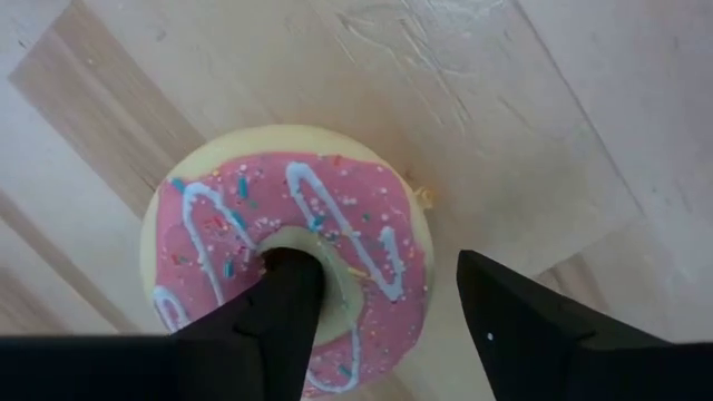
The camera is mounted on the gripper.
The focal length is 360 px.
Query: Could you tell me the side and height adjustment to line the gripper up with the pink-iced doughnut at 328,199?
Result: Jog 1.7 centimetres left and 2.7 centimetres up.
